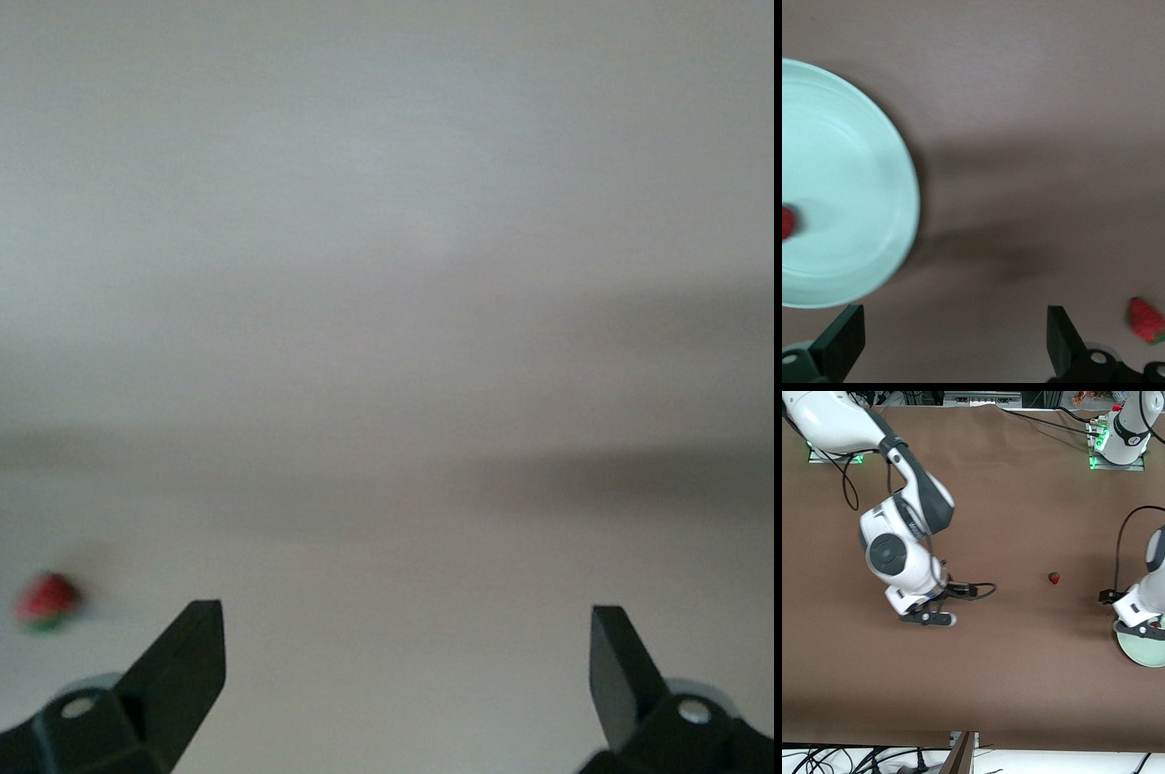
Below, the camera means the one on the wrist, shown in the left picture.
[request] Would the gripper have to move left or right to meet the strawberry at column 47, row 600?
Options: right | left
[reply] left
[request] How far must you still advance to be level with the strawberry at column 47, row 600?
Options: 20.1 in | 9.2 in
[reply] 9.2 in
